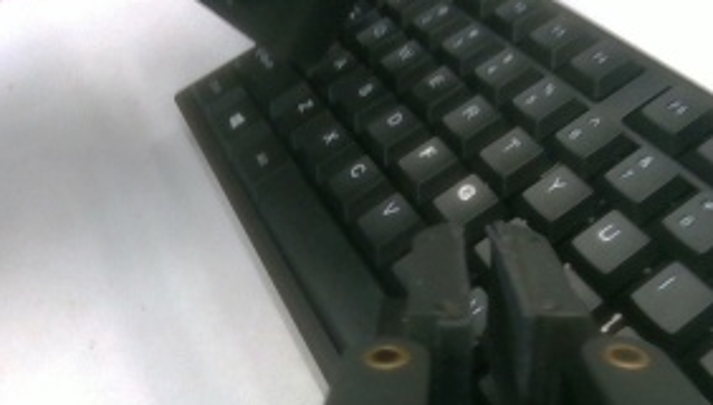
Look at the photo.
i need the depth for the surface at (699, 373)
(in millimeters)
101

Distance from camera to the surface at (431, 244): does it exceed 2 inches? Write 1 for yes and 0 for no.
1

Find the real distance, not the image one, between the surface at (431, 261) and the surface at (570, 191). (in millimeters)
65

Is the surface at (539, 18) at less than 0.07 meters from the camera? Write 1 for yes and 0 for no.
0

